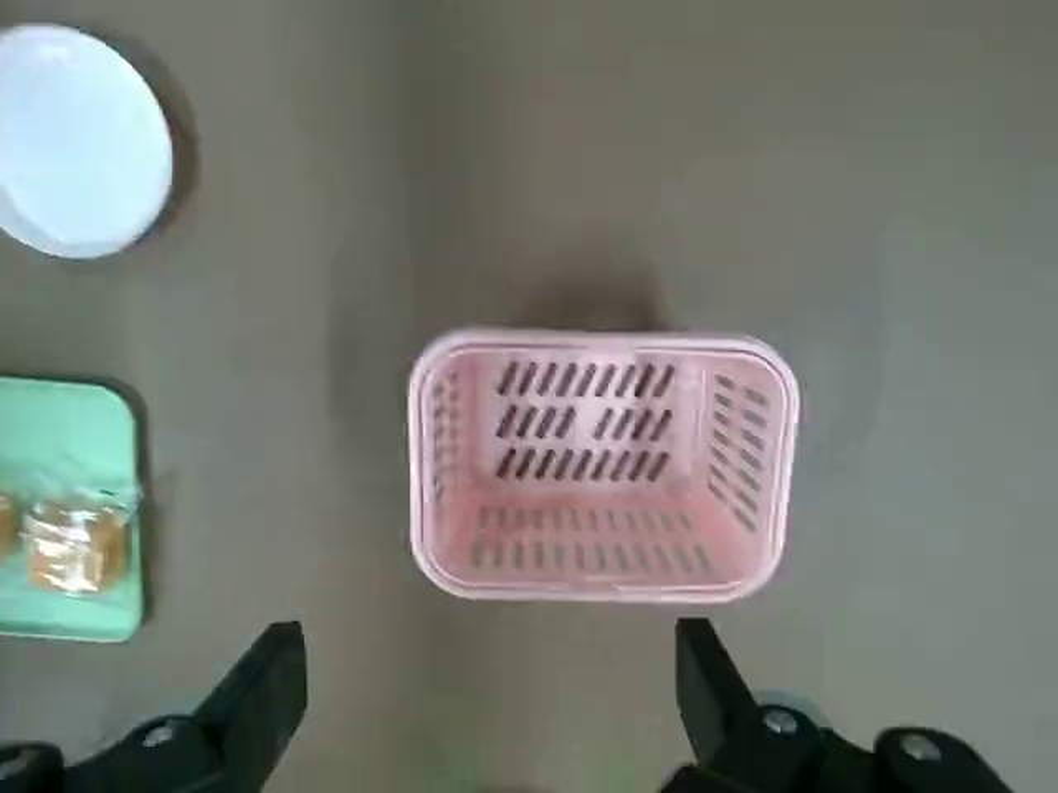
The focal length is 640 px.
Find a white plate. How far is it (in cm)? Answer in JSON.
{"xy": [86, 144], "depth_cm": 55.2}
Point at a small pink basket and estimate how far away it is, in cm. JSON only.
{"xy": [592, 466], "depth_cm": 61.6}
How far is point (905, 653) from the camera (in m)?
0.66
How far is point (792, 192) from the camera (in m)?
0.56
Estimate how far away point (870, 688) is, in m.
0.66
